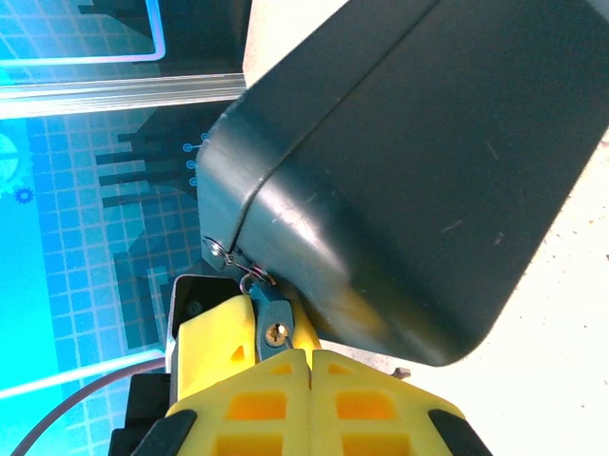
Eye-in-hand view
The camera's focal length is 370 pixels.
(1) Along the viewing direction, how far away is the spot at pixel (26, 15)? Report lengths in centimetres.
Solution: Around 53.5 cm
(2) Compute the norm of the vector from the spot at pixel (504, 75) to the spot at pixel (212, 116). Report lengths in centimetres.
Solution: Around 75.5 cm
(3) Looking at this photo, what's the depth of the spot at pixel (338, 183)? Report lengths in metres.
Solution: Around 0.075 m
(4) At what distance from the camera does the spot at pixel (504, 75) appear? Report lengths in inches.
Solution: Around 3.6 in
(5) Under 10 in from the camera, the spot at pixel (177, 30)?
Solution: No
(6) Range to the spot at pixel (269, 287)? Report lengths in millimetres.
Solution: Around 130 mm
